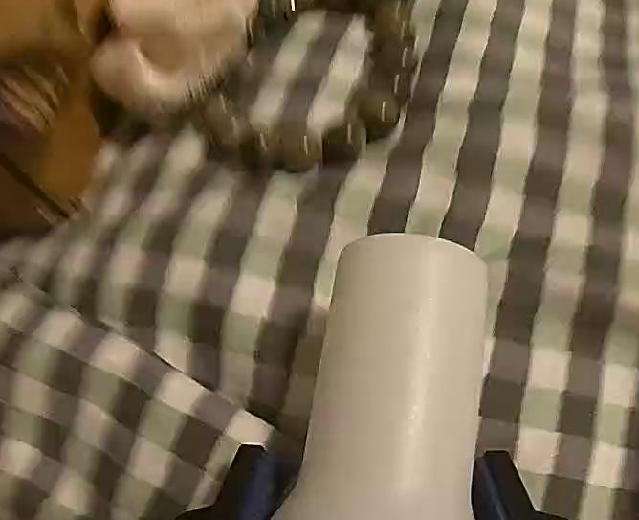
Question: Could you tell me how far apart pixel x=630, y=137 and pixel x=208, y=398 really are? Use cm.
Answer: Approximately 12.4 cm

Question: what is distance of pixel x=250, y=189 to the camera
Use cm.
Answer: Approximately 14.8 cm

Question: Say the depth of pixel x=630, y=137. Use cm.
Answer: Approximately 13.7 cm

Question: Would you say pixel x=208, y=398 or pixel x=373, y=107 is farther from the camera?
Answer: Pixel x=373, y=107

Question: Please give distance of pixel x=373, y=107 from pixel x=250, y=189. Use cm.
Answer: Approximately 3.8 cm

